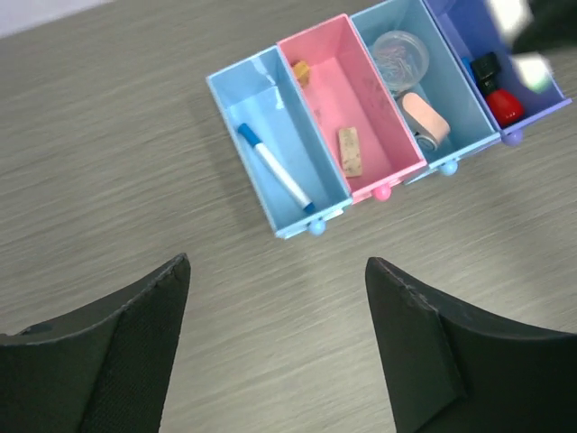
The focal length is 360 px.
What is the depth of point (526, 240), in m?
0.38
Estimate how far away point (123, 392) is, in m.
0.09
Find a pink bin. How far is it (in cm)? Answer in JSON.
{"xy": [345, 94], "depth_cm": 40.1}
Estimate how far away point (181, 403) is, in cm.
36.4
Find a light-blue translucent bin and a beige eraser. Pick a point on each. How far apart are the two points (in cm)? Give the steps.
Light-blue translucent bin: at (255, 90), depth ≈ 39.3 cm
Beige eraser: at (352, 162), depth ≈ 37.9 cm
Gap across the image ≈ 13.3 cm
Depth gap = 39.3 - 37.9 = 1.4 cm
Straight-line distance = √(gap across the image² + depth gap²) = √(13.3² + 1.4²) = 13.4 cm
